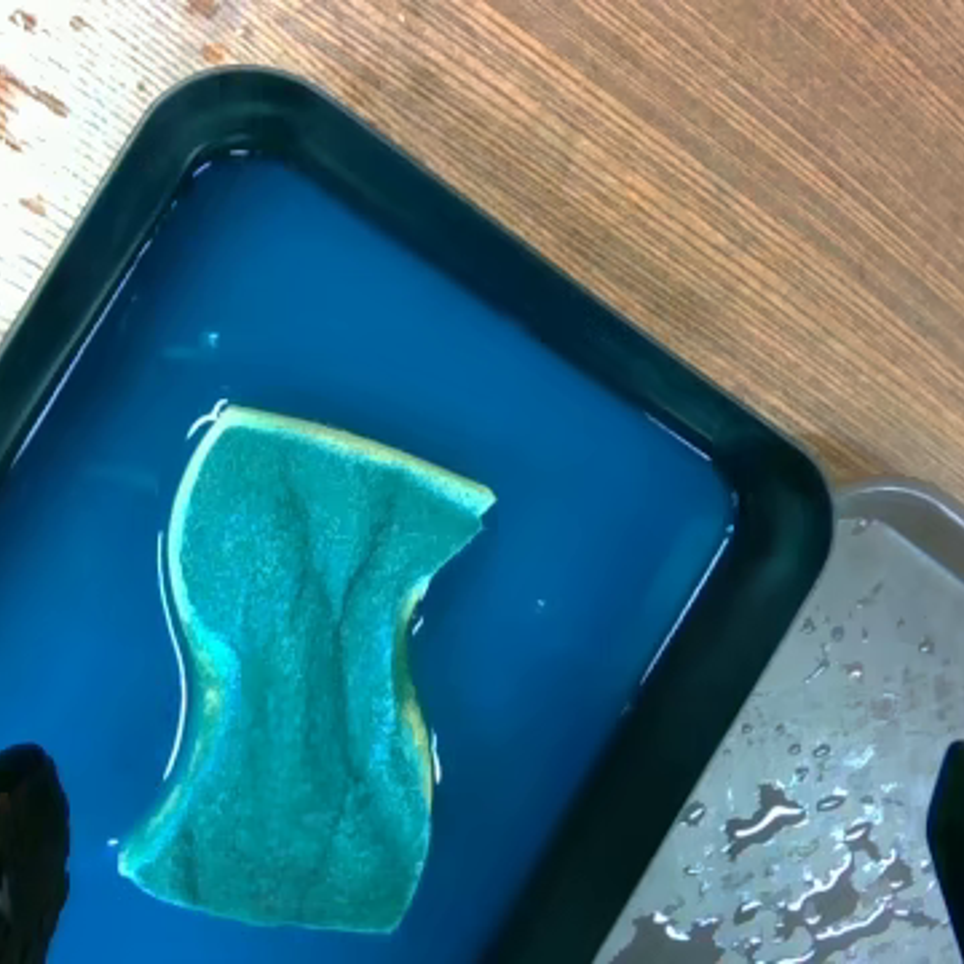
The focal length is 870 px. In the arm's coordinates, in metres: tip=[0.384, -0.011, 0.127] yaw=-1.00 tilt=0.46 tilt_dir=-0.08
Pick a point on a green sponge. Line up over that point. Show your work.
Green sponge: pixel (317, 531)
Where the gripper would land: (358, 590)
Offset right in the image ≈ -0.009 m
Offset up in the image ≈ 0.014 m
Image right, in the arm's axes = (cos(yaw), sin(yaw)) = (cos(-1.00), sin(-1.00)) = (0.540, -0.841)
Image up, in the arm's axes = (-sin(yaw), cos(yaw)) = (0.841, 0.540)
Move = offset right × image right + offset up × image up = -0.009 × (0.540, -0.841) + 0.014 × (0.841, 0.540) = (0.007, 0.015) m
New position = tip + move = (0.384, -0.011) + (0.007, 0.015) = (0.391, 0.004) m
Distance to move = √(0.007² + 0.015²) = 0.017 m
Already lined up (within 0.02 m)? 0.017 < 0.02, so yes
